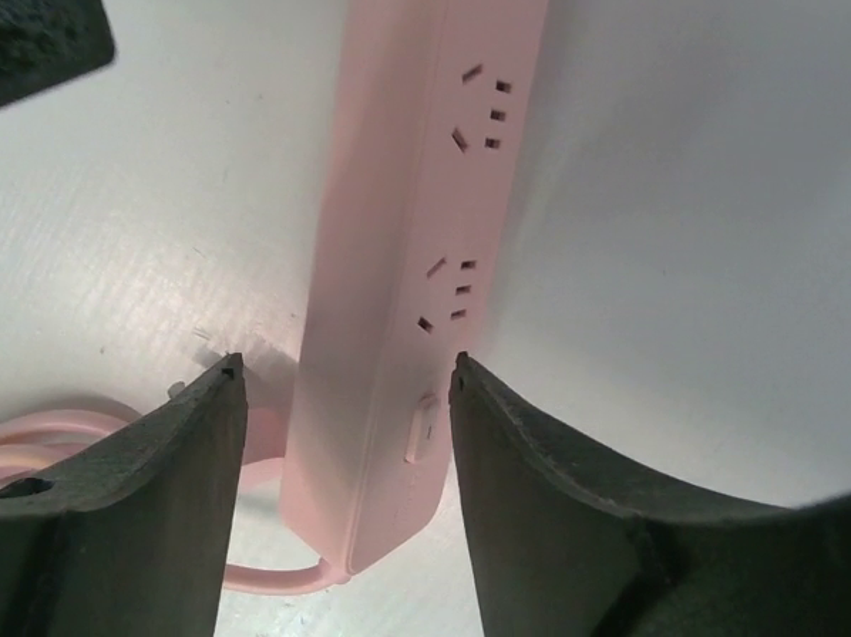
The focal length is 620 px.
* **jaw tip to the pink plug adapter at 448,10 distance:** 8.1 cm.
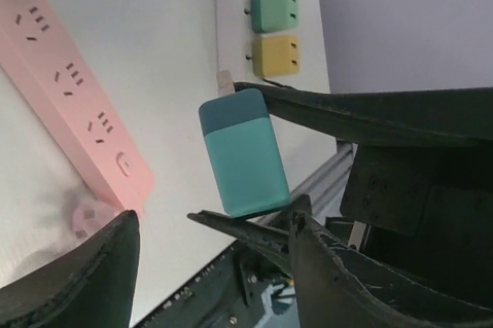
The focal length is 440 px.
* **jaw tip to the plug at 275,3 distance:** 37.7 cm.
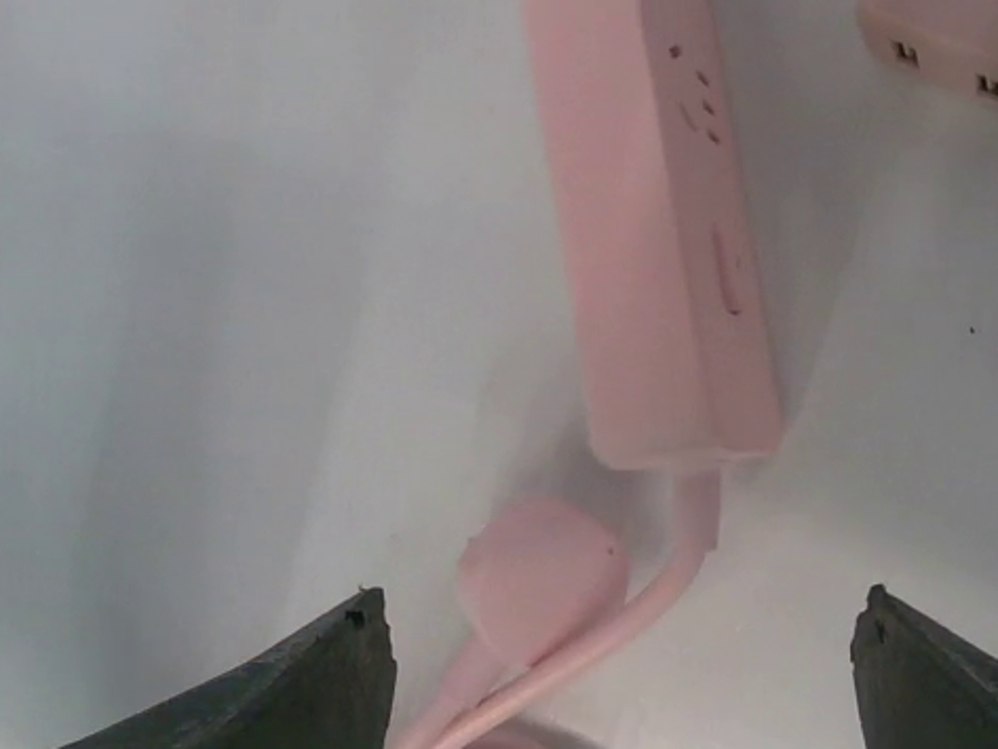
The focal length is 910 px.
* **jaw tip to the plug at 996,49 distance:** 12.2 cm.
